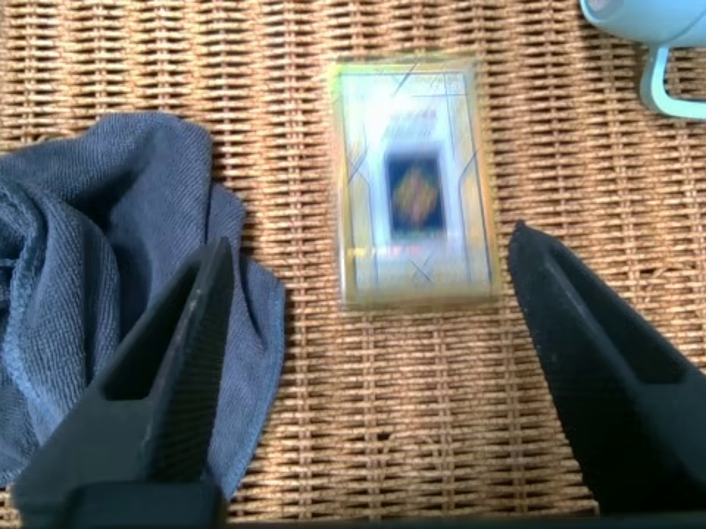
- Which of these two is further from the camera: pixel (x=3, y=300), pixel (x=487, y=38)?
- pixel (x=487, y=38)
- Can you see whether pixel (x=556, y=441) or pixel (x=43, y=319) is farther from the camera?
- pixel (x=556, y=441)
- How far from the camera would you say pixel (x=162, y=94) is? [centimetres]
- 21 centimeters
